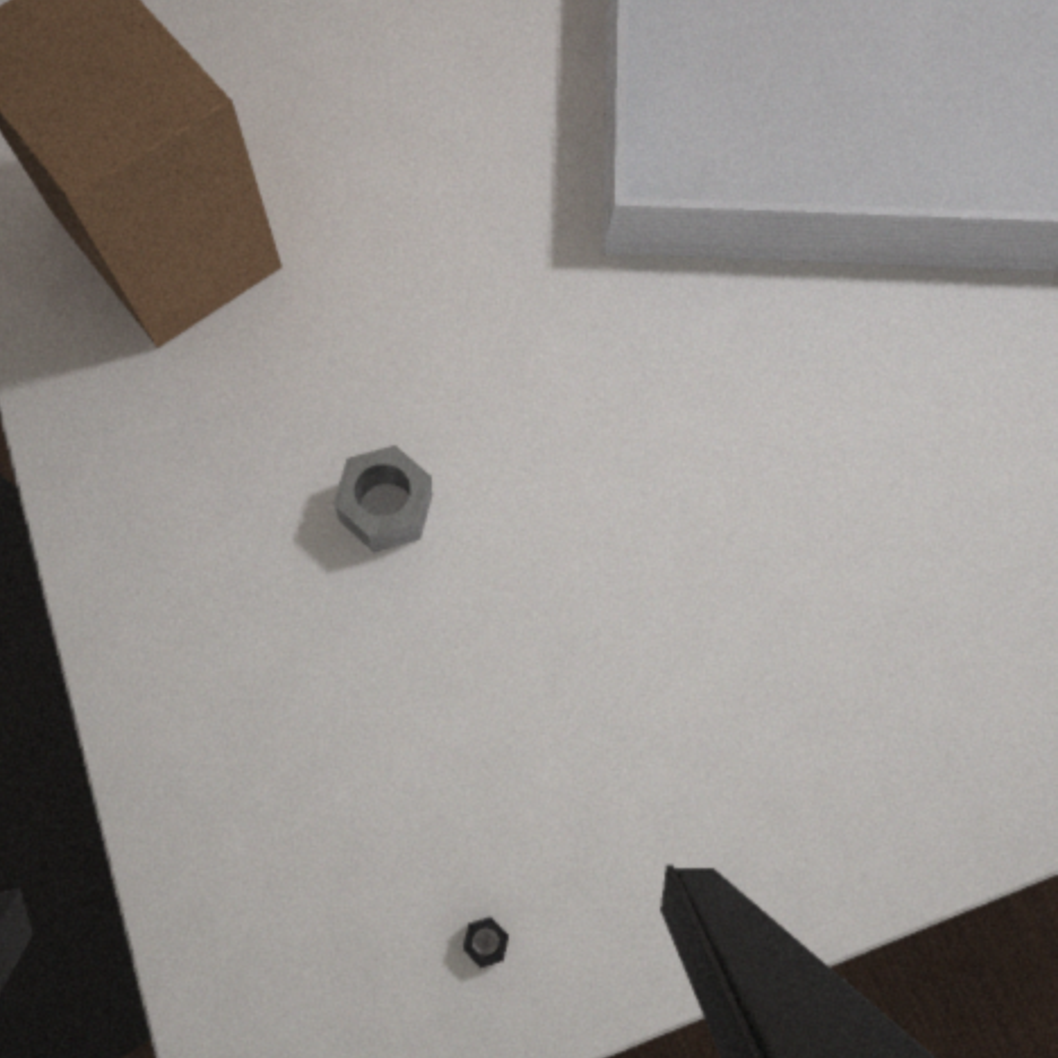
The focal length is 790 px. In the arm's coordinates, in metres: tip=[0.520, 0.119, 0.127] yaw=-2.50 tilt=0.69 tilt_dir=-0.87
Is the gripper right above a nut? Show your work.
Nut: at (484, 957)
Spot straight below the gripper: (415, 860)
Gap right in the image ≈ 0.025 m
Gap up in the image ≈ -0.036 m
Image right, in the arm's axes = (cos(yaw), sin(yaw)) = (cos(-2.50), sin(-2.50)) = (-0.801, -0.598)
Image up, in the arm's axes = (-sin(yaw), cos(yaw)) = (0.598, -0.801)
Move = gap right × image right + gap up × image up = 0.025 × (-0.801, -0.598) + (-0.036) × (0.598, -0.801) = (-0.042, 0.014) m
New position = tip + move = (0.520, 0.119) + (-0.042, 0.014) = (0.478, 0.133) m
Distance to move = √((-0.042)² + 0.014²) = 0.044 m
Lined up (within 0.02 m)? 0.044 ≥ 0.02, so no
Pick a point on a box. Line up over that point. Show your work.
Box: at (125, 148)
Spot straight below the gripper: (415, 860)
Gap right in the image ≈ -0.098 m
Gap up in the image ≈ 0.268 m
Image right, in the arm's axes = (cos(yaw), sin(yaw)) = (cos(-2.50), sin(-2.50)) = (-0.801, -0.598)
Image up, in the arm's axes = (-sin(yaw), cos(yaw)) = (0.598, -0.801)
Move = gap right × image right + gap up × image up = -0.098 × (-0.801, -0.598) + 0.268 × (0.598, -0.801) = (0.239, -0.156) m
New position = tip + move = (0.520, 0.119) + (0.239, -0.156) = (0.759, -0.037) m
Distance to move = √(0.239² + (-0.156)²) = 0.285 m
Already lined up (within 0.02 m)? 0.285 ≥ 0.02, so no
